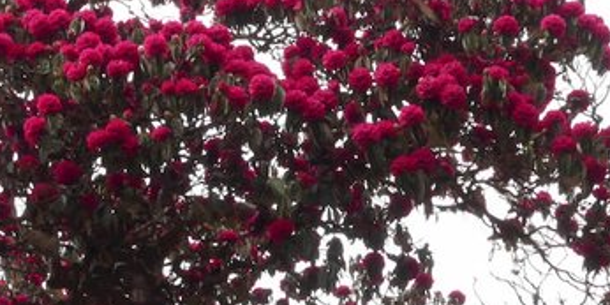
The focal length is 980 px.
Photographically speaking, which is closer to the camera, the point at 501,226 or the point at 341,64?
the point at 341,64

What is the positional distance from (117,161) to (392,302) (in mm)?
4315

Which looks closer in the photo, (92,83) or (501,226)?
(92,83)

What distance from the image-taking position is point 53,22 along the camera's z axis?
19.5ft

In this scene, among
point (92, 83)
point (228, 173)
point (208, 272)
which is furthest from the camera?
point (208, 272)

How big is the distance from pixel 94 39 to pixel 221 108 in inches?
33.0

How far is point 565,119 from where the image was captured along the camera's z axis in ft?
20.0

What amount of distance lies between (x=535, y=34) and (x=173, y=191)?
2.63 m

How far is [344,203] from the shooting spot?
6133mm

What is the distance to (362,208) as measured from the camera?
21.0 feet

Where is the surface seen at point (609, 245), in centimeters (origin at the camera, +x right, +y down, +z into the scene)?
(201, 62, 659)

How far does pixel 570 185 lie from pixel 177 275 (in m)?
3.13

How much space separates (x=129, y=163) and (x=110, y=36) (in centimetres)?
92

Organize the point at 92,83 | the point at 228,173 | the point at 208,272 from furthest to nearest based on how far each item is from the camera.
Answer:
the point at 208,272
the point at 228,173
the point at 92,83

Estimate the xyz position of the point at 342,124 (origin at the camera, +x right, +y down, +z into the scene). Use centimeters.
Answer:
(23, -18, 608)

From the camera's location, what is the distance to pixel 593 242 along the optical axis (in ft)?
21.8

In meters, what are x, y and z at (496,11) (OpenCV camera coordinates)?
(1.31, -0.97, 6.76)

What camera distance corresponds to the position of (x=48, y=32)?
5.95 meters

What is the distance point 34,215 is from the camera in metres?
6.20

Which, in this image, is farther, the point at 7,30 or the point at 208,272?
the point at 208,272

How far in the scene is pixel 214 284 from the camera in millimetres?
7420

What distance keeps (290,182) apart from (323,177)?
1.01ft

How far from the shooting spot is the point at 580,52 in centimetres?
679
